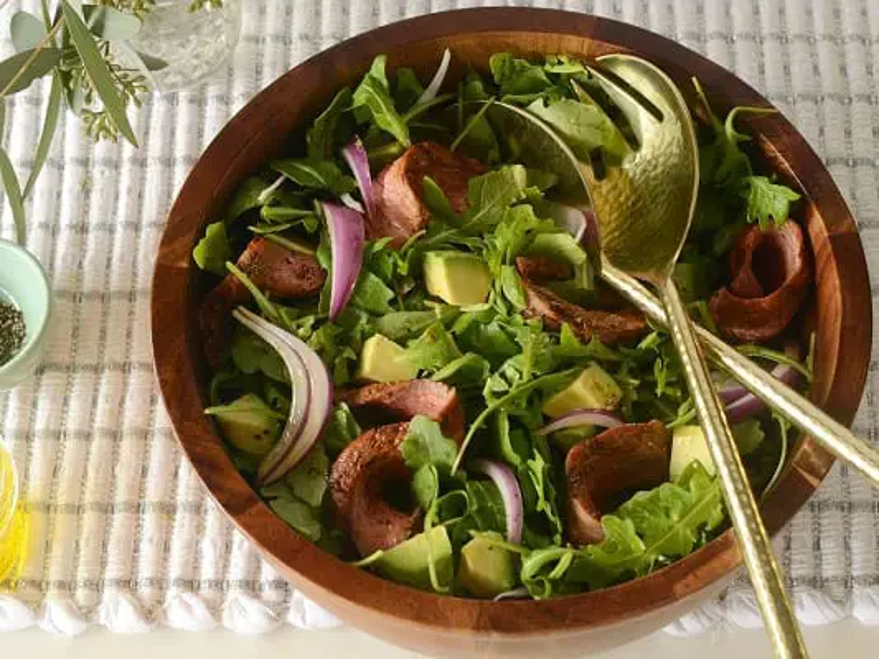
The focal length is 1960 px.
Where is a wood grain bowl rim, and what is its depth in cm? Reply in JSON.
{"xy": [474, 612], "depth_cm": 71.8}
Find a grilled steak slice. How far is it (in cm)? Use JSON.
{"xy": [373, 490], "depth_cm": 77.4}
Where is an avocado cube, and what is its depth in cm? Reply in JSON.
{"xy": [586, 394], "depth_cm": 77.6}
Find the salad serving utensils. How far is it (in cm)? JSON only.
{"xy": [648, 257], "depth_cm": 79.6}
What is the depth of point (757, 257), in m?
0.817
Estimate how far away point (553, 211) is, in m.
0.831
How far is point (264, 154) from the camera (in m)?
0.824
